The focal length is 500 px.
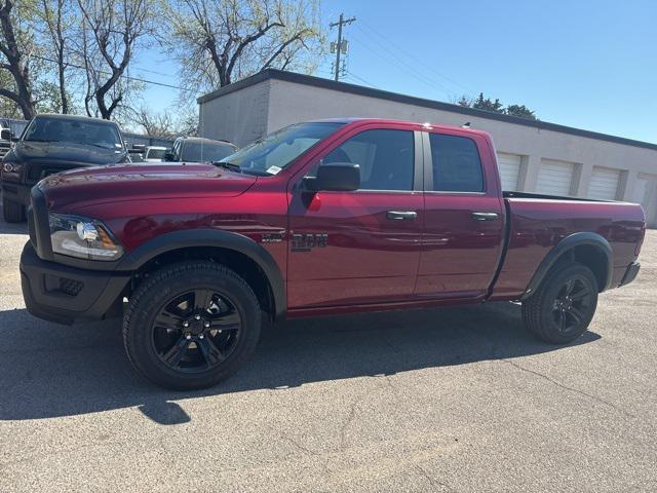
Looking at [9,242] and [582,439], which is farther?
[9,242]

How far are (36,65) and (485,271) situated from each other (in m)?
27.3

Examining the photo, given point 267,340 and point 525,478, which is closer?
point 525,478

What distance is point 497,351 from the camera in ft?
15.4

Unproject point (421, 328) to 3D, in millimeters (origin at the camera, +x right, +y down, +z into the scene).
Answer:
(960, 843, 5148)

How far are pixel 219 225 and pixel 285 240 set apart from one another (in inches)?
18.7

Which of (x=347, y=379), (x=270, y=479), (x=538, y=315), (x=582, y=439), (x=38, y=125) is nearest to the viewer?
(x=270, y=479)

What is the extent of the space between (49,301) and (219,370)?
1152mm

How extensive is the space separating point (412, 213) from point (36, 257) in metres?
2.64

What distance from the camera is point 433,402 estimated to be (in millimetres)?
3547

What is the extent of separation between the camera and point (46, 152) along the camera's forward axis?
805 centimetres

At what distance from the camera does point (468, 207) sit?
13.7 feet

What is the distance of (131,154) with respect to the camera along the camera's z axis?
1102cm

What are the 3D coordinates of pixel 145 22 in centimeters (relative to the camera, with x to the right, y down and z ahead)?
(-882, -1079, 2397)

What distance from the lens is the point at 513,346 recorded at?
16.1 ft

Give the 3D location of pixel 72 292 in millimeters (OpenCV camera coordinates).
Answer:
(-1585, 283, 3082)

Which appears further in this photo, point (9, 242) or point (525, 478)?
point (9, 242)

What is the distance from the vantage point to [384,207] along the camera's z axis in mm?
3785

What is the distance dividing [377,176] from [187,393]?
2.12 metres

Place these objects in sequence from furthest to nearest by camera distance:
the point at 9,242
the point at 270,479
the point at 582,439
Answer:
the point at 9,242
the point at 582,439
the point at 270,479

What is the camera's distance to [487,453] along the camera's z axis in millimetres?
2963

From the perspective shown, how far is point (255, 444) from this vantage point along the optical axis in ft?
9.34

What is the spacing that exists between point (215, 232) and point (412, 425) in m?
1.77
